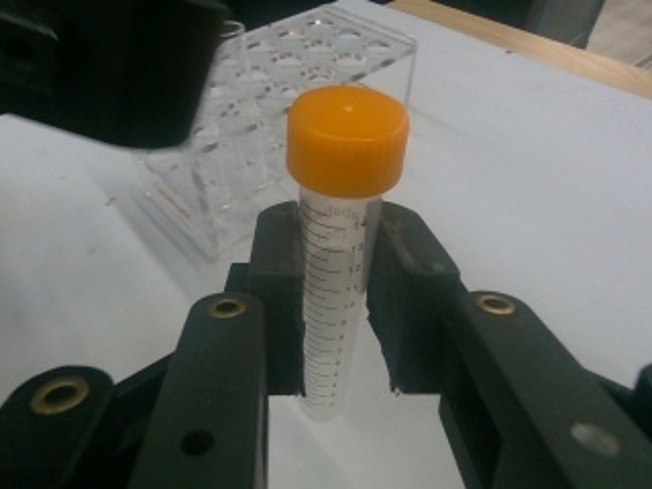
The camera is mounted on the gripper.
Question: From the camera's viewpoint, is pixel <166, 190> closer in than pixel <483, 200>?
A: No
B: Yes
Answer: B

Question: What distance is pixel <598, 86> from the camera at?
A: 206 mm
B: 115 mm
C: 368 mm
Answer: C

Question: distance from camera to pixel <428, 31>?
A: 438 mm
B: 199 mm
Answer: A

